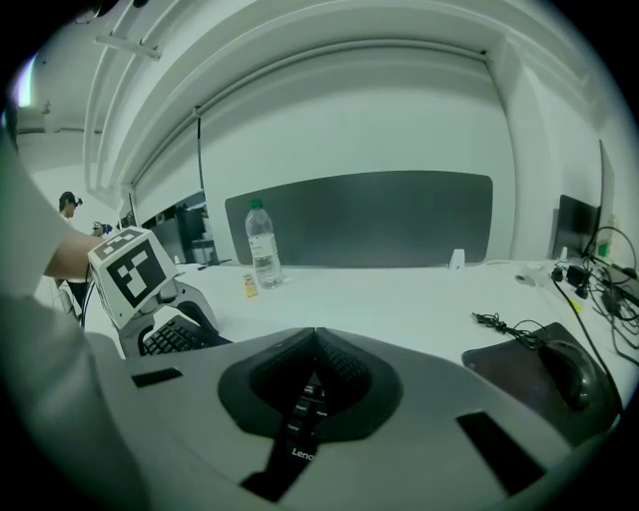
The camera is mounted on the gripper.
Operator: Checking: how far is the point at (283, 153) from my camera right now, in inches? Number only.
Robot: 24.1
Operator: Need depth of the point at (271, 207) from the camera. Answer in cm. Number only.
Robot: 40.9
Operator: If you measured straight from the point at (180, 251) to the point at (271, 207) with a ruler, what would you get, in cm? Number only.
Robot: 62.8
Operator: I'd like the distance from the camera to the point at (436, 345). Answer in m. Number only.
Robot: 0.153
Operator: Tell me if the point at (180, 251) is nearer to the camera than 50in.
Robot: Yep.
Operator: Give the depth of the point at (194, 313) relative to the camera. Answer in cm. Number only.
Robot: 18.7
